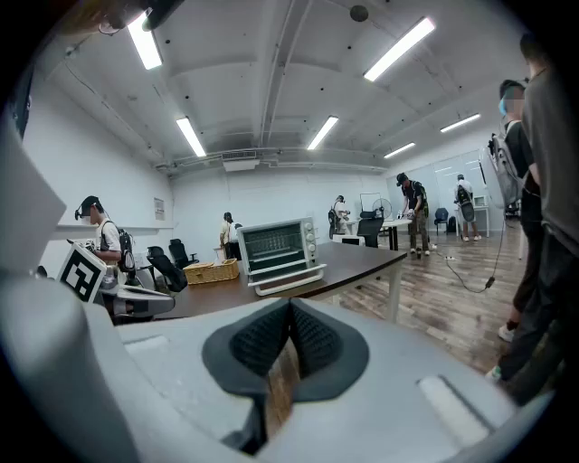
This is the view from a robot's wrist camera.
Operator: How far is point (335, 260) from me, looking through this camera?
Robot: roughly 75 cm
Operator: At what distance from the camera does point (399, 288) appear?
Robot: roughly 64 cm
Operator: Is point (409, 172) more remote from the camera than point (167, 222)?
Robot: yes
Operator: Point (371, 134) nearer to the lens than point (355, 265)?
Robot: no
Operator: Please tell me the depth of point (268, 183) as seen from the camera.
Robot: roughly 412 cm
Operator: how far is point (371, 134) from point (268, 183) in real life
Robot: roughly 379 cm
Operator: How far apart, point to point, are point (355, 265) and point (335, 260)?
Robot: roughly 15 cm
